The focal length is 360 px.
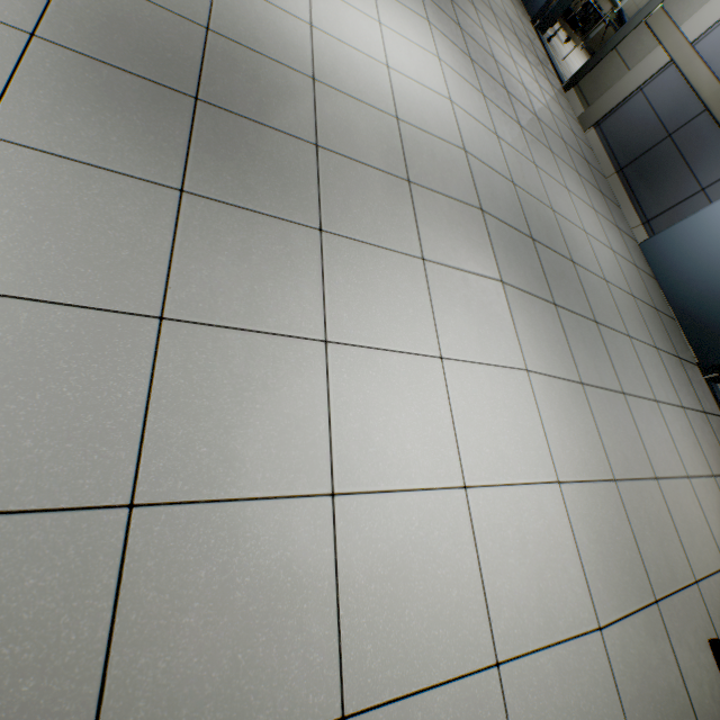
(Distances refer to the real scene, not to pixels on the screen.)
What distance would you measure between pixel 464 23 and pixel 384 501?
14.7 ft

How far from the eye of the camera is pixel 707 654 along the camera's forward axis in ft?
5.32

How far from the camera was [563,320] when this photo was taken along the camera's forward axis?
213 centimetres

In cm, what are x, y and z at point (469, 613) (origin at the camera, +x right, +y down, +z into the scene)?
(33, 77, 110)

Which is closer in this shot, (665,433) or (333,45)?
(333,45)

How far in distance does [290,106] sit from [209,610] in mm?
1949

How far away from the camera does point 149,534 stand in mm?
830

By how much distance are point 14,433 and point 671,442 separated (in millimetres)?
3209

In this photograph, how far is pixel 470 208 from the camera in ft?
6.67

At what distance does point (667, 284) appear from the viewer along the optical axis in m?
3.62

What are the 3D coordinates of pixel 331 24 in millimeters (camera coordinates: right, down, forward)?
(-171, -2006, 2150)

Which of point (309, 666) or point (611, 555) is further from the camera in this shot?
point (611, 555)

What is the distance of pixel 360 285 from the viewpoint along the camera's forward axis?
1.43 meters

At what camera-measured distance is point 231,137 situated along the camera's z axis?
56.3 inches

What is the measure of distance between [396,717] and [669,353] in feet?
11.5

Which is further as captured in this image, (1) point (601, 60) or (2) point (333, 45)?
(1) point (601, 60)

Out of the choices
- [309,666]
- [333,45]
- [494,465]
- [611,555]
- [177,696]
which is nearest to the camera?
[177,696]

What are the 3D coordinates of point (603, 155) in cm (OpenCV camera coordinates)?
(306, -256, 452)

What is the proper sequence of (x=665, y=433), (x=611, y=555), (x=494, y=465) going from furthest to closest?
(x=665, y=433)
(x=611, y=555)
(x=494, y=465)

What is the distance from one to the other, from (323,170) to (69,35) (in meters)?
0.98

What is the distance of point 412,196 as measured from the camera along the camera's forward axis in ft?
5.99

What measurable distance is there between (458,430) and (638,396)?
5.67 ft

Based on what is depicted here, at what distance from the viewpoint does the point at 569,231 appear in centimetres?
284
